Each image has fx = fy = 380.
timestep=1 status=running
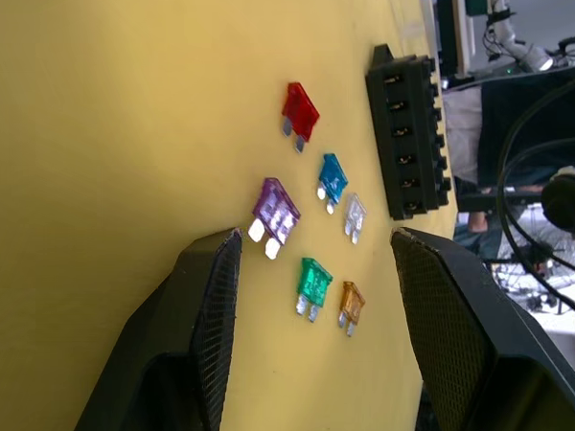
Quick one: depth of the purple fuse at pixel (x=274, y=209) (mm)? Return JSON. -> {"value_mm": 116}
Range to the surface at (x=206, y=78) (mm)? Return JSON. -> {"value_mm": 97}
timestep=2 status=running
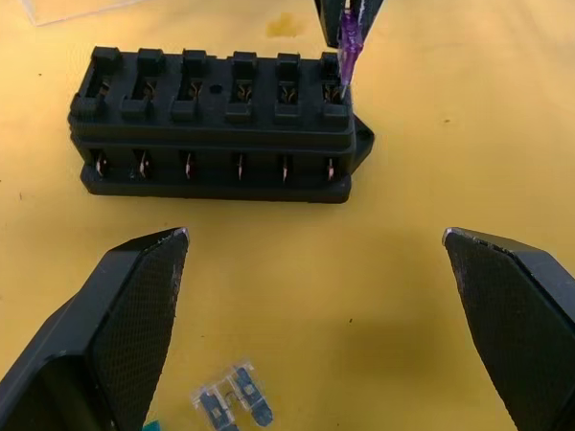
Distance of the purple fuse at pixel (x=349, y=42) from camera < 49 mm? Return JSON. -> {"value": false}
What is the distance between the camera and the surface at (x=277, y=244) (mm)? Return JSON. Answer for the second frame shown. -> {"value_mm": 125}
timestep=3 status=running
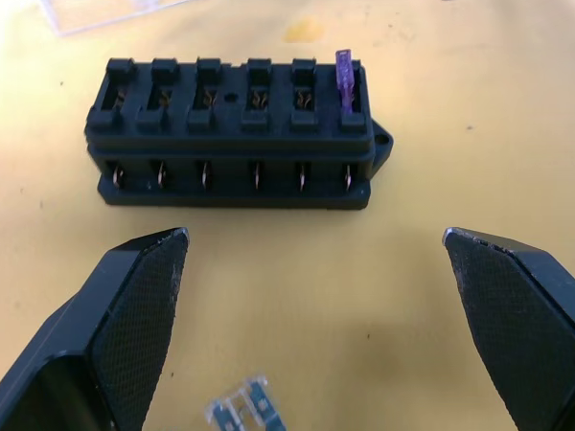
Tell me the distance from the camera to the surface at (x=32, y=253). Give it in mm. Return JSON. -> {"value_mm": 121}
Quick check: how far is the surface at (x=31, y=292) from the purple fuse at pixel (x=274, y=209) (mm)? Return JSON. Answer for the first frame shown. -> {"value_mm": 69}
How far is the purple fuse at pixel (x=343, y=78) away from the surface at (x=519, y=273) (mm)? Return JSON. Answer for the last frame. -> {"value_mm": 74}
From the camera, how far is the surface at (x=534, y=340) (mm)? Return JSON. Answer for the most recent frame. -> {"value_mm": 69}
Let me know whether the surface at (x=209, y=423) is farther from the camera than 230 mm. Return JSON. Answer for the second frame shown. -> {"value": false}
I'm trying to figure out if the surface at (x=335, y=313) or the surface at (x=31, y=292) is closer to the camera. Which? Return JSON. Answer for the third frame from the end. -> {"value": "surface at (x=31, y=292)"}
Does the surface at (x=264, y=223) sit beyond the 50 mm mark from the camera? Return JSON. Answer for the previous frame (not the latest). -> {"value": true}
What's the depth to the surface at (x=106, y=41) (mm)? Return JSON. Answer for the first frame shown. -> {"value_mm": 73}
